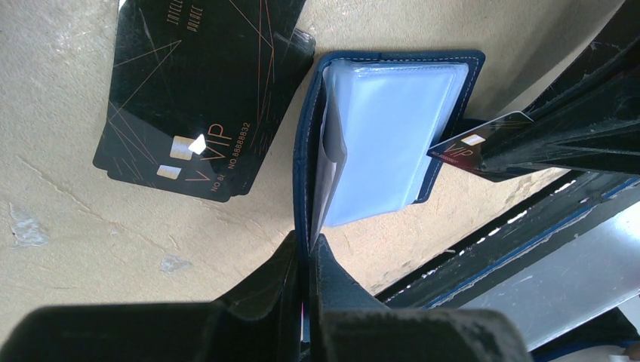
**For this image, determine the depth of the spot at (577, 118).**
Roughly 0.132m.

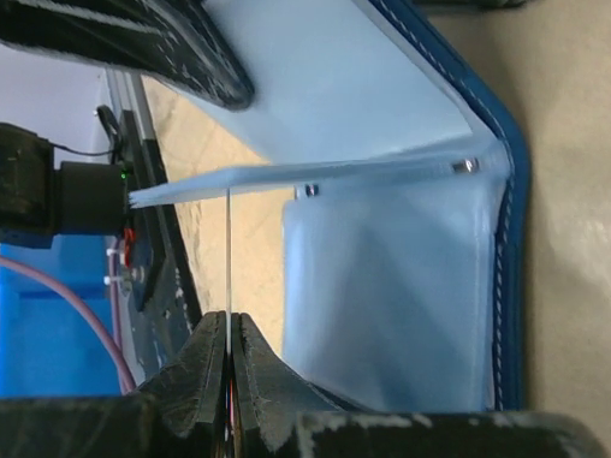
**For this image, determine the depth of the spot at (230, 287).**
Roughly 0.268m.

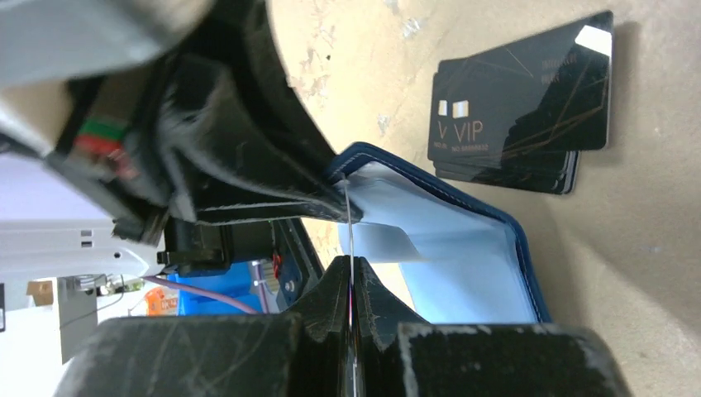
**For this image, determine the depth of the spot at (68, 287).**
Roughly 1.091m.

